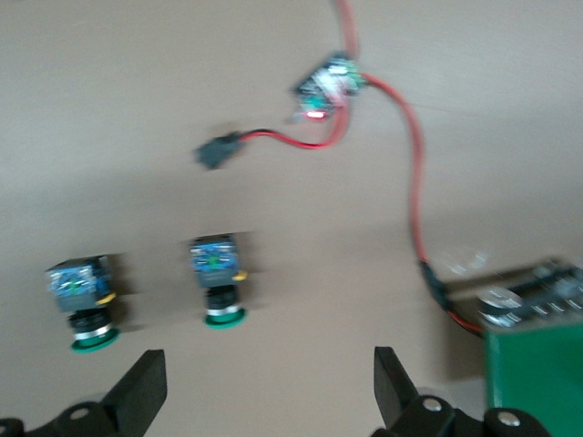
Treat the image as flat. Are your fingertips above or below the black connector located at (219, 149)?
In the image, the fingertips are below the black connector located at (219, 149).
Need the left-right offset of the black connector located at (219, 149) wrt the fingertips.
50 mm to the left, approximately.
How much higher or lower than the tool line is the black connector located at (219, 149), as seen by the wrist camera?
110 mm up in the tool frame.
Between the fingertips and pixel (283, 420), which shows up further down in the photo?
Pixel (283, 420) is further down in the photo.
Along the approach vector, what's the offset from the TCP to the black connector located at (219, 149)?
Roughly 133 mm.
